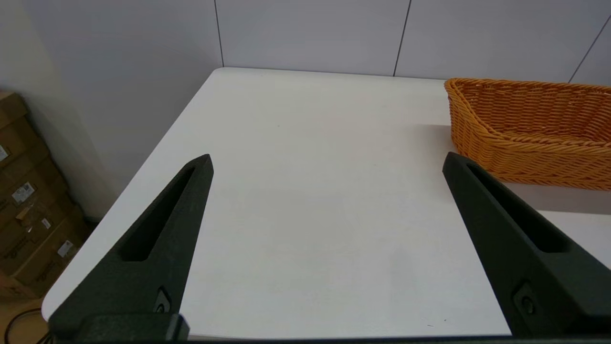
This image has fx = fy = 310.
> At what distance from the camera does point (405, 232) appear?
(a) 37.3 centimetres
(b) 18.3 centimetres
(a) 37.3 centimetres
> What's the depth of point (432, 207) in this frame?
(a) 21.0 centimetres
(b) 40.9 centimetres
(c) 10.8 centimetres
(b) 40.9 centimetres
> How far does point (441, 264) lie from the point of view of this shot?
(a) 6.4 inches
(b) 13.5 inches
(b) 13.5 inches
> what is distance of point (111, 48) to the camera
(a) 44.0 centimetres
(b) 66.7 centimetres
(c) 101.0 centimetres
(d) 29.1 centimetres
(b) 66.7 centimetres
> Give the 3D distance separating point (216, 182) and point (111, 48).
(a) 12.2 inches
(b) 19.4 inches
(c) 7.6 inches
(b) 19.4 inches
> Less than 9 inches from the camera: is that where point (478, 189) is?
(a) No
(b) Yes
(b) Yes
